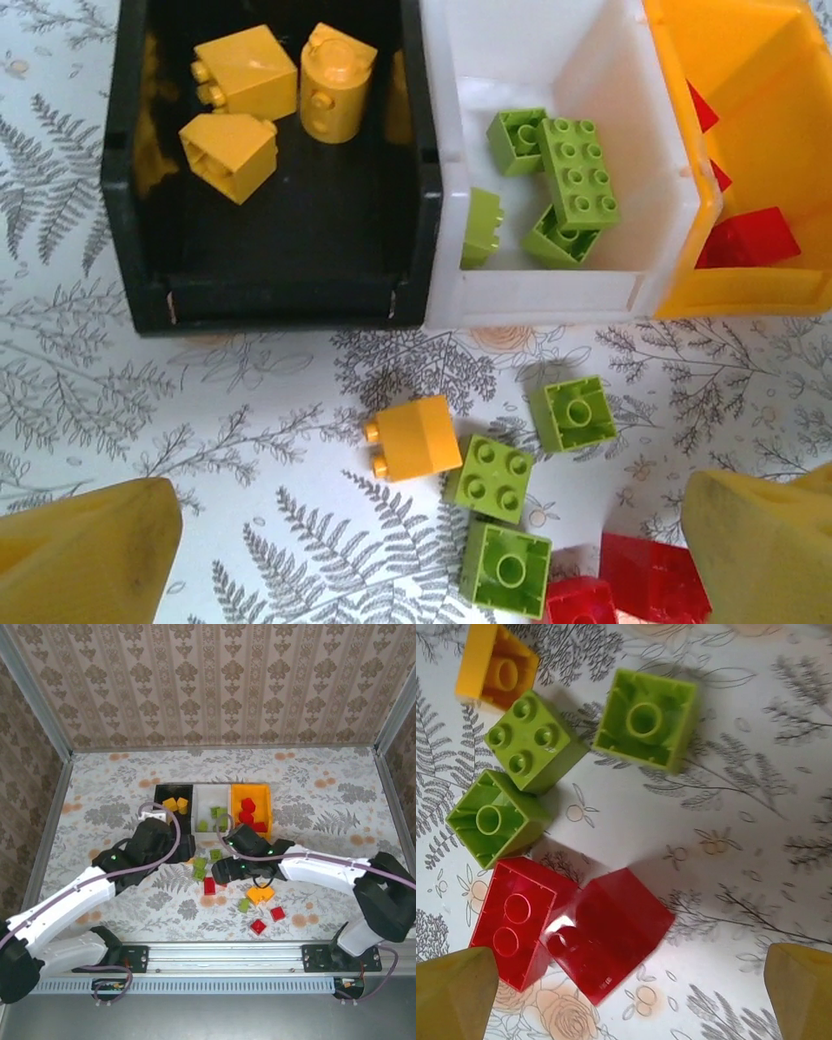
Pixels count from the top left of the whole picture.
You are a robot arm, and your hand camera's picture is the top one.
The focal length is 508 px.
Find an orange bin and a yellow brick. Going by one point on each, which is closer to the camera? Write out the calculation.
Orange bin: pixel (767, 143), depth ≈ 31.4 cm
Yellow brick: pixel (413, 438), depth ≈ 21.7 cm
Compare the depths: 21.7 < 31.4
Answer: yellow brick
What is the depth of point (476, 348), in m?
0.265
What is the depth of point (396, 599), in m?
0.221
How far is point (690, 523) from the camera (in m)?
0.092
